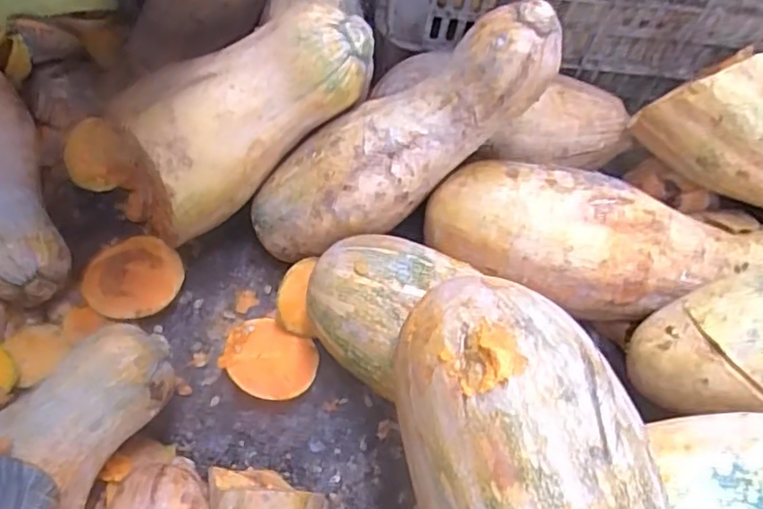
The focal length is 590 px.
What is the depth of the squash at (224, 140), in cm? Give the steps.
Endpoints: (133, 174), (374, 52)
Real span ≈ 23.1 cm
Span in pixels = √((374 − 133)² + (174 − 52)²) = 270 px
Distance from the camera = focal length × real span / span in pixels = 590 × 23.1 / 270 = 50.5 cm
